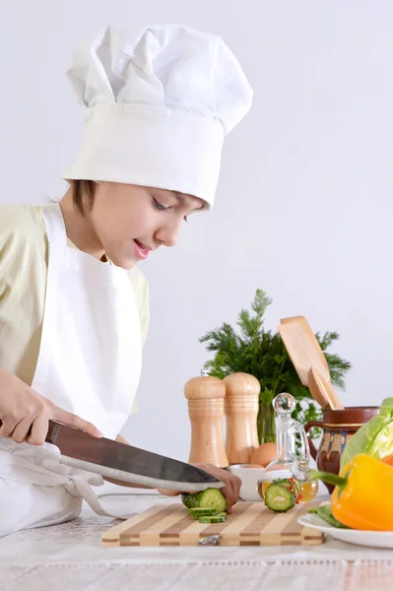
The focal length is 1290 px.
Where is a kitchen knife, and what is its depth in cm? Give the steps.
Position in the image: (126, 462)
Edge pixels: (47, 438), (223, 486)
Span in pixels = √((223 − 47)² + (486 − 438)²) = 182 px
True span ≈ 24.2 cm
Distance from the camera = focal length × true span / span in pixels = 1290 × 24.2 / 182 = 171.5 cm
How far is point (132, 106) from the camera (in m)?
1.90
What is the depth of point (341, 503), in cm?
154.5
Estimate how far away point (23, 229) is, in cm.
182.8
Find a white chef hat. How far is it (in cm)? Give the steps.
Position in the image: (157, 107)
Edge pixels: (64, 174), (245, 78)
Span in pixels = √((245 − 64)² + (174 − 78)²) = 205 px
True span ≈ 30.3 cm
Distance from the camera = focal length × true span / span in pixels = 1290 × 30.3 / 205 = 190.7 cm
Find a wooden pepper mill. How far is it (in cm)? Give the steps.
Position in the image: (206, 420)
Edge pixels: (203, 376), (209, 463)
Span in pixels = √((209 − 203)² + (463 − 376)²) = 87 px
True span ≈ 14.4 cm
Distance from the camera = focal length × true span / span in pixels = 1290 × 14.4 / 87 = 213.5 cm
